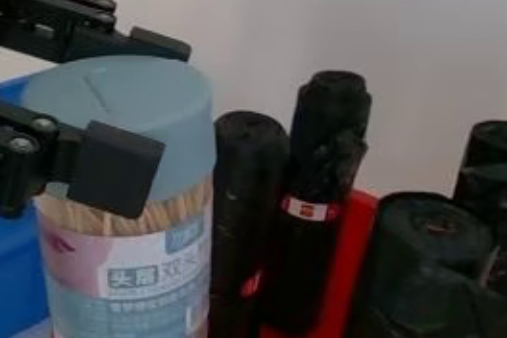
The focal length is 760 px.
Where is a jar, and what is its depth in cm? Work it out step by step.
Position in the image: (127, 233)
Endpoints: (42, 231), (211, 210)
Apparent size = √((211 − 42)² + (231 − 210)²) = 170 px
True size ≈ 4.4 cm
Distance from the camera = focal length × true size ÷ apparent size = 760 × 4.4 ÷ 170 = 19.7 cm
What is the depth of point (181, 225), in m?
0.19
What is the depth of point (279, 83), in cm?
61.7
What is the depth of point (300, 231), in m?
0.42
